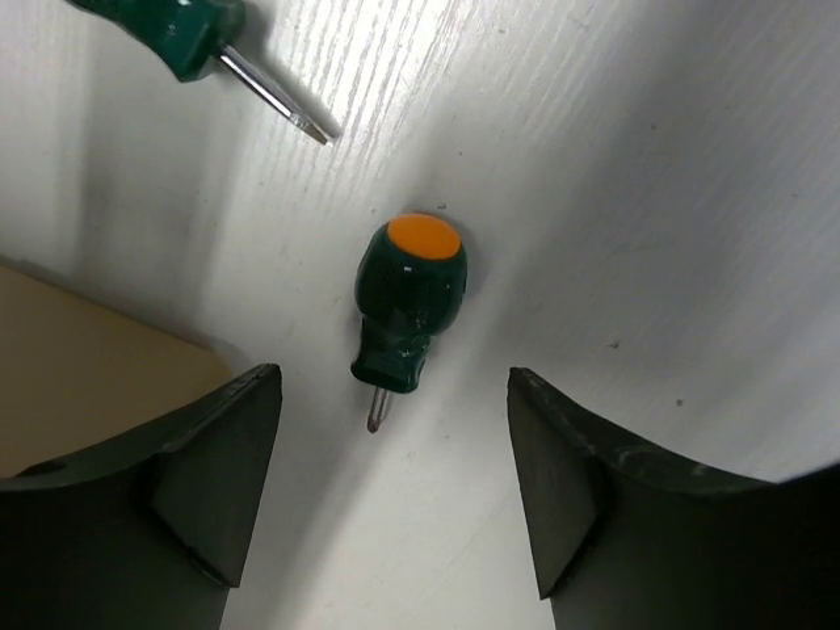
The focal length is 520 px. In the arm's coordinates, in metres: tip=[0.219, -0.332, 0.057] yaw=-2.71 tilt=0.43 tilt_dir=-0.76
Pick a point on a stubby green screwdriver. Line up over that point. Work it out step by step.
Stubby green screwdriver: at (412, 269)
Spot straight below the gripper: (402, 348)
Offset right in the image ~ 0.004 m
Offset up in the image ~ 0.029 m
Image right, in the arm's axes = (cos(yaw), sin(yaw)) = (cos(-2.71), sin(-2.71)) = (-0.908, -0.418)
Image up, in the arm's axes = (-sin(yaw), cos(yaw)) = (0.418, -0.908)
Move = offset right * image right + offset up * image up = 0.004 * (-0.908, -0.418) + 0.029 * (0.418, -0.908) = (0.008, -0.028) m
Goal = tip + move = (0.219, -0.332) + (0.008, -0.028) = (0.227, -0.360) m
Distance to move = sqrt(0.008**2 + (-0.028)**2) = 0.029 m
Lined up already (within 0.02 m)? 0.029 >= 0.02, so no
